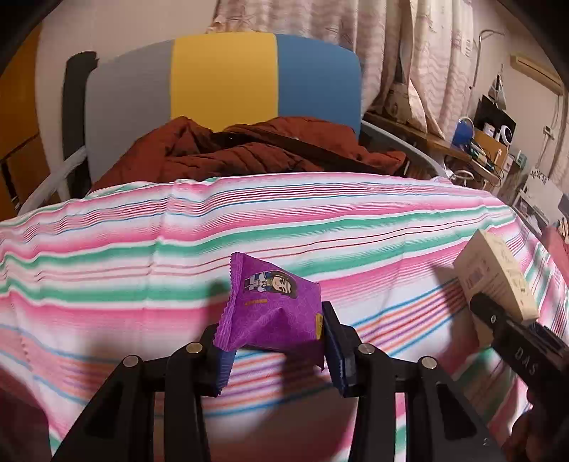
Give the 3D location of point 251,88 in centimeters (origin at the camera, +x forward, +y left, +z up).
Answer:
(59.2, 9.6, 54.1)

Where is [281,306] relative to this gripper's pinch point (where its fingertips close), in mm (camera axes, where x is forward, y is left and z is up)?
(-39, -1, 10)

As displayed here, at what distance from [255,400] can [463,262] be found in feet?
0.653

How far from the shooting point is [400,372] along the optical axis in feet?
0.208

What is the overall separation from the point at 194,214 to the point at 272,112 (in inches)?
25.23

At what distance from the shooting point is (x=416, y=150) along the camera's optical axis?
56.9 centimetres

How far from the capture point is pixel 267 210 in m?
0.209

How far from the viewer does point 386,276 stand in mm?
161

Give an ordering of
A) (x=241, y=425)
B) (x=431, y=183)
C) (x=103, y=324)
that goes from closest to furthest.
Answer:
(x=241, y=425) < (x=103, y=324) < (x=431, y=183)

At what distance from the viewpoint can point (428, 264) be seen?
17.7cm

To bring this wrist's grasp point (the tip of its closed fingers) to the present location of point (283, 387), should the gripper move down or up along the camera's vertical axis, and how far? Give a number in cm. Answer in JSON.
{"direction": "down", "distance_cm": 3.8}

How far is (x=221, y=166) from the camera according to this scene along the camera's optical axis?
12.60 inches

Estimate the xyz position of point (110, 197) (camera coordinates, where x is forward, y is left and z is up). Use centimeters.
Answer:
(21.9, 22.3, 6.7)

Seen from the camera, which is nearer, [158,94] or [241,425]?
[241,425]

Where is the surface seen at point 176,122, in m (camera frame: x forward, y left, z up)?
(0.345, 0.203, 0.248)

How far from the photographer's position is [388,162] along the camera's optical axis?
0.420 meters

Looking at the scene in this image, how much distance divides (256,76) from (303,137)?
441 mm

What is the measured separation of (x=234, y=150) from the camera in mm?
334

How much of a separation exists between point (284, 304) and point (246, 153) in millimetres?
313

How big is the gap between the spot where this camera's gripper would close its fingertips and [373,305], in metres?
0.067

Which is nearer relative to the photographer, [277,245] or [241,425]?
[241,425]

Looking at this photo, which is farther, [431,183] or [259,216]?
[431,183]

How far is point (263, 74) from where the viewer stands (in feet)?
1.880

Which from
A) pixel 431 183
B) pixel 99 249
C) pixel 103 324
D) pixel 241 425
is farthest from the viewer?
pixel 431 183

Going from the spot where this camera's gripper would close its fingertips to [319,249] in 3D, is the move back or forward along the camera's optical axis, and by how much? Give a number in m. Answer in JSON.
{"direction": "forward", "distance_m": 0.045}

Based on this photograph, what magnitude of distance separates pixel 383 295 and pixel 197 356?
0.133 meters

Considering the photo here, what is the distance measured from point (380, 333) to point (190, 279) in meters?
0.135
